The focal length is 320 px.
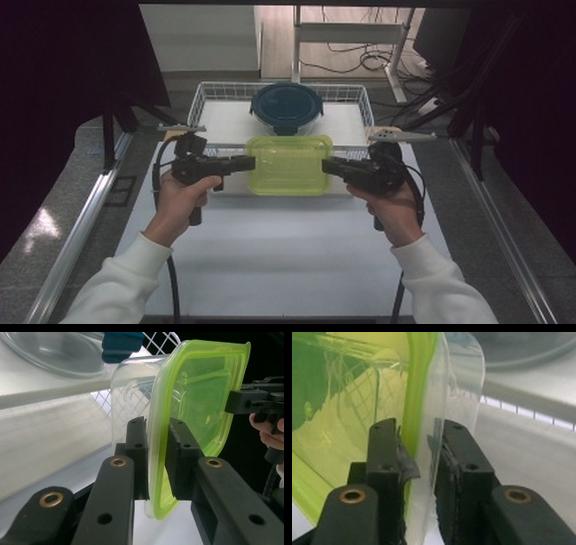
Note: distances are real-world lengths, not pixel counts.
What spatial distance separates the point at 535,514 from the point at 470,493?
15mm

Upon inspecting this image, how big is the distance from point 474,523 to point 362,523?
1.22 inches

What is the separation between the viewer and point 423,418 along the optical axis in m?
0.092

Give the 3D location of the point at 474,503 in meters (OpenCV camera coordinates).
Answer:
(0.009, 0.015, 0.077)

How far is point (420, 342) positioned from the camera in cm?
8.7

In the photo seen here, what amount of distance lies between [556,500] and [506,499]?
12.39 inches

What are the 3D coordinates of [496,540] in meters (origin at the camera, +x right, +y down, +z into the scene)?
(0.013, 0.022, 0.073)

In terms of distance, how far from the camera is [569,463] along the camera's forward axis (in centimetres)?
38.6

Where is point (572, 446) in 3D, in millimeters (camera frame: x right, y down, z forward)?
(161, 9, 401)

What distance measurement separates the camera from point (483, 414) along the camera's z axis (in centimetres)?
47.0

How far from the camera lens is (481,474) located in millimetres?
76

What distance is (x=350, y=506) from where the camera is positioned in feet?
0.205

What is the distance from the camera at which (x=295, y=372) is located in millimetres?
176

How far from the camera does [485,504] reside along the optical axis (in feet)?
0.252

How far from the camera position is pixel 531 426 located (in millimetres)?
435

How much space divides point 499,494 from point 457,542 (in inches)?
0.66

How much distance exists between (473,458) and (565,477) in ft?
1.066
